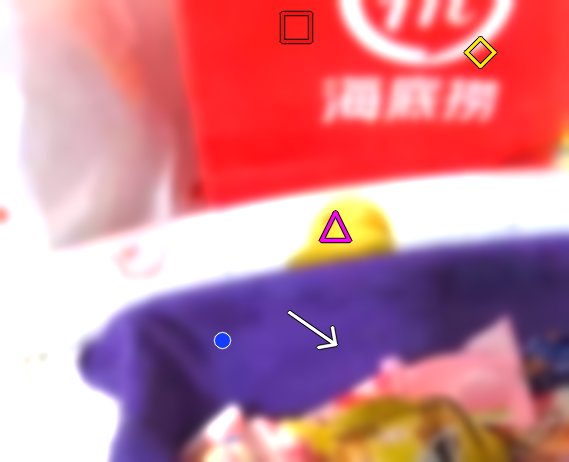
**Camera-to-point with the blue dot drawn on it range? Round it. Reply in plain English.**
In this image, the depth of the point with the blue dot drawn on it is roughly 23 cm.

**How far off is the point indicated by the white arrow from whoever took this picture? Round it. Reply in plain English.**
The camera is separated from the point indicated by the white arrow by 24 cm.

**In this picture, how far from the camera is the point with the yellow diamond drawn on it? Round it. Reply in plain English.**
From the lens, the point with the yellow diamond drawn on it is about 23 cm away.

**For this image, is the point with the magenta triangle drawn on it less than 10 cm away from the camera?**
no

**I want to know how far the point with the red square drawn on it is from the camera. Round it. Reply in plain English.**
The point with the red square drawn on it has a depth from the camera of 21 cm.

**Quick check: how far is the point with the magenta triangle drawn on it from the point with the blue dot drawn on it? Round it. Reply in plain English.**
The actual distance between the point with the magenta triangle drawn on it and the point with the blue dot drawn on it is close to 8 cm.

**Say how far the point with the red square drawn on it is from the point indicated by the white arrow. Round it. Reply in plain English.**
The distance from the point with the red square drawn on it to the point indicated by the white arrow is 16 cm.

